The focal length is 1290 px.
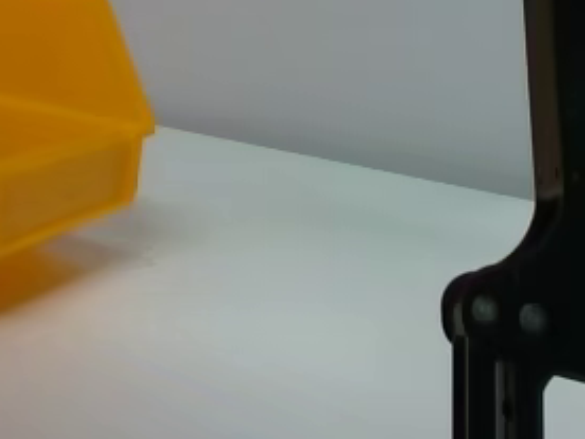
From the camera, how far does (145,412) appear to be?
424 mm

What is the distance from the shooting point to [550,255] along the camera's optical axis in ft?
0.766

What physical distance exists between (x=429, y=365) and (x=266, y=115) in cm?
40.5

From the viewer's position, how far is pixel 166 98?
0.889 meters

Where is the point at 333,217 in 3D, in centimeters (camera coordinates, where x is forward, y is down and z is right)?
(69.5, -0.1, 2.2)

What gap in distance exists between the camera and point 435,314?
0.557m

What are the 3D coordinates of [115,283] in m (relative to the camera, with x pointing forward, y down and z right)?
(0.544, 0.027, -0.074)

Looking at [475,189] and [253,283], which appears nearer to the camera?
[253,283]

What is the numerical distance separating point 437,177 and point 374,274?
258 millimetres

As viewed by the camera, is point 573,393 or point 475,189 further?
point 475,189

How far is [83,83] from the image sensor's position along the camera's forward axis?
56.2 centimetres

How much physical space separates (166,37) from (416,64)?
0.173 meters

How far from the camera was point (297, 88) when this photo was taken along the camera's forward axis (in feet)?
2.831

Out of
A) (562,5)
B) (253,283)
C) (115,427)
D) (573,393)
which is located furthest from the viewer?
(253,283)

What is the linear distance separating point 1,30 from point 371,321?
0.673 feet

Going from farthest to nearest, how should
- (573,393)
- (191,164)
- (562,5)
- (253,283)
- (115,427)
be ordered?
(191,164) > (253,283) > (573,393) > (115,427) > (562,5)

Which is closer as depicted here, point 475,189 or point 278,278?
point 278,278

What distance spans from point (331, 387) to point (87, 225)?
20.2 centimetres

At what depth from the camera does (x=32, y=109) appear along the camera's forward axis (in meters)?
0.570

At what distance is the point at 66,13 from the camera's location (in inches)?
21.92

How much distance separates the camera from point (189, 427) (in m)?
0.416

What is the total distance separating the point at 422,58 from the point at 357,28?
48mm

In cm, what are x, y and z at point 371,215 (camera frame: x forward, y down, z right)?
(71.1, -0.2, 4.4)
